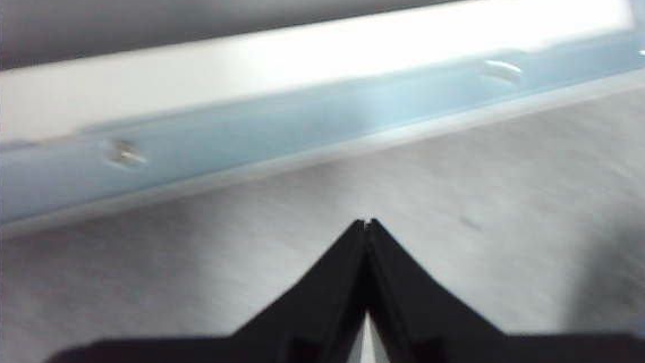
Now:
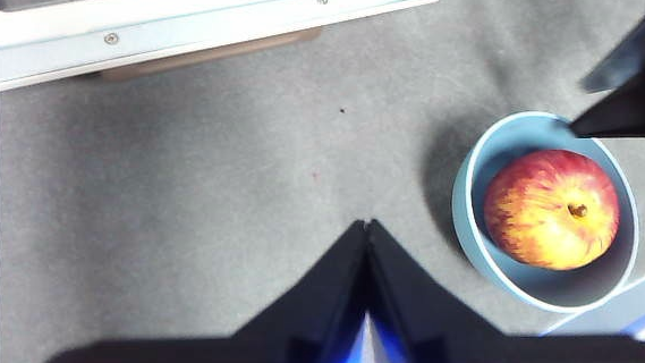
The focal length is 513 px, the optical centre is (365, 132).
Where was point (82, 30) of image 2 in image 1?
[65, 129]
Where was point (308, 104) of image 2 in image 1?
[431, 219]
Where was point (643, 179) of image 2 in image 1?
out of view
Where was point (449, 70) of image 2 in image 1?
[635, 164]
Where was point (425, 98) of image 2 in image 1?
[598, 209]
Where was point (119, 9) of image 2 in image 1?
[142, 83]
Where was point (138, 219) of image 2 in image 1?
out of view
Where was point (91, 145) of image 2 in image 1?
[76, 295]
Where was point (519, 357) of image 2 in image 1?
on the gripper
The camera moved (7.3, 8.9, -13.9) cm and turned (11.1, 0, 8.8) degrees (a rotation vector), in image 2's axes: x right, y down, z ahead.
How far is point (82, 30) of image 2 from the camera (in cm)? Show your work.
Same point in image 1: (65, 129)
Lens distortion: small
With the camera's turn undone = (65, 129) rotated by (-11.1, 0, -8.8) degrees = (68, 277)
Parallax in y = 277 - 30 = 247 px
Pixels from centre = 277 - 132 = 145 px
Depth = (focal length * move down - pixels from centre * move ahead) / parallax = (513 * 8.9 - 145 * (-13.9)) / 247 = (4565.7 - (-2015.5)) / 247 = 6581.2 / 247 = 26.6 cm
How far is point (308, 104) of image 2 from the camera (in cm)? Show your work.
Same point in image 1: (431, 219)
Lens distortion: small
With the camera's turn undone = (431, 219) rotated by (-11.1, 0, -8.8) degrees = (456, 314)
Parallax in y = 314 - 104 = 210 px
Pixels from centre = 314 - 132 = 182 px
Depth = (focal length * move down - pixels from centre * move ahead) / parallax = (513 * 8.9 - 182 * (-13.9)) / 210 = (4565.7 - (-2529.8)) / 210 = 7095.5 / 210 = 33.8 cm
